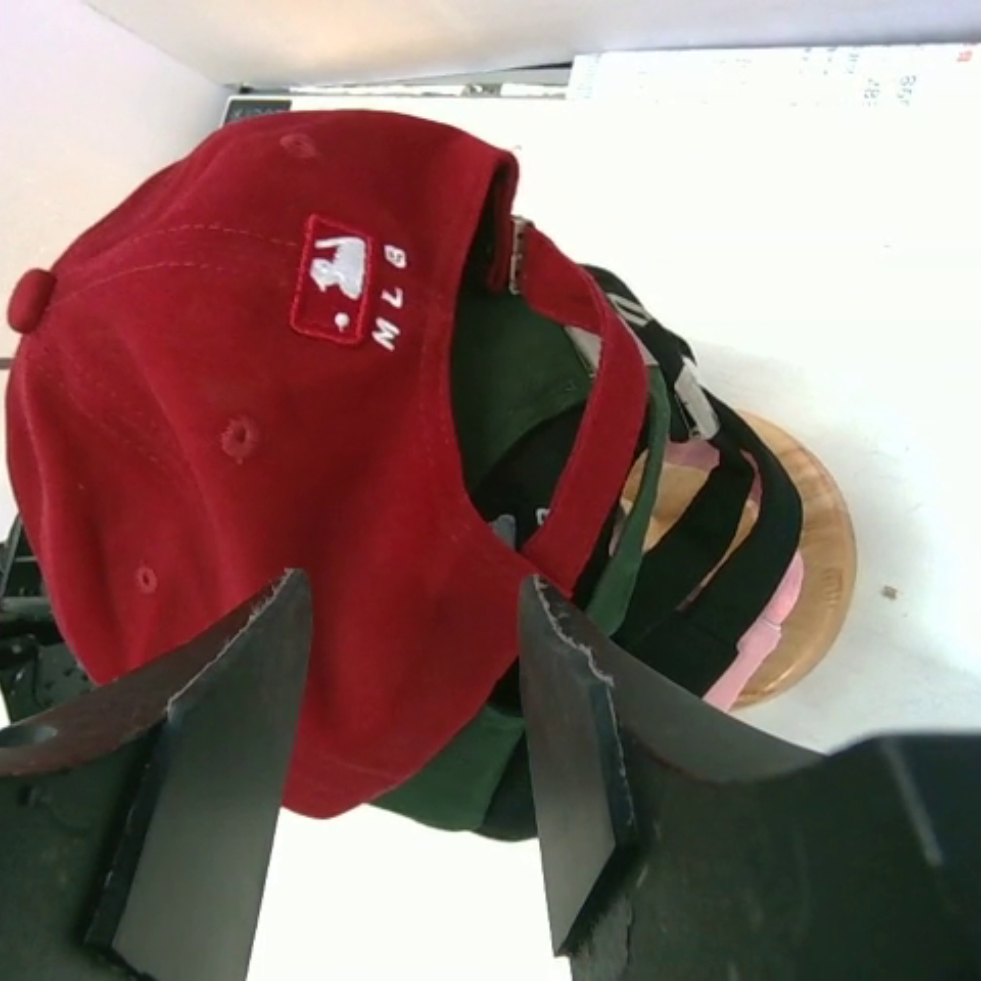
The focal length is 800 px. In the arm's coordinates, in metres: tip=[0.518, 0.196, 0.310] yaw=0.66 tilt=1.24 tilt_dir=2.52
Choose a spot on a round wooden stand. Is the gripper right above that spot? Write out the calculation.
Round wooden stand: pixel (810, 628)
Going straight down, the gripper lands at: (660, 632)
Gap right in the picture ~ -0.004 m
Gap up in the picture ~ 0.013 m
Picture right, in the arm's axes = (cos(yaw), sin(yaw)) = (cos(0.66), sin(0.66)) = (0.790, 0.613)
Picture up, in the arm's axes = (-sin(yaw), cos(yaw)) = (-0.613, 0.790)
Move = gap right * picture right + gap up * picture up = -0.004 * (0.790, 0.613) + 0.013 * (-0.613, 0.790) = (-0.011, 0.008) m
Goal = tip + move = (0.518, 0.196) + (-0.011, 0.008) = (0.507, 0.204) m
Length of the move = sqrt((-0.011)**2 + 0.008**2) = 0.014 m
Lined up (within 0.02 m)? 0.014 < 0.02, so yes
